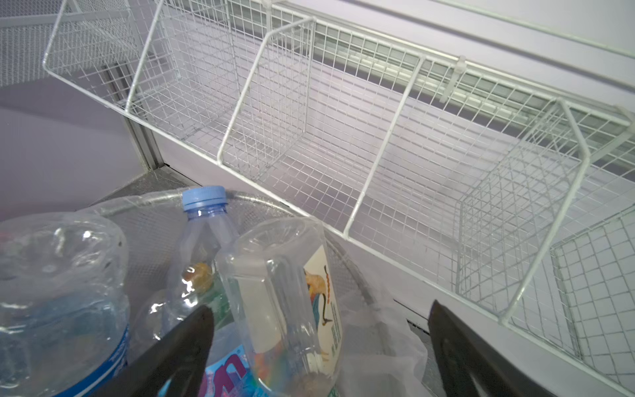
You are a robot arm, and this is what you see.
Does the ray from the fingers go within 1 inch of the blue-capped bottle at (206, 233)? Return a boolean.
false
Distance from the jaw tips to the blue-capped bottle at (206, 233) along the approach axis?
0.074 meters
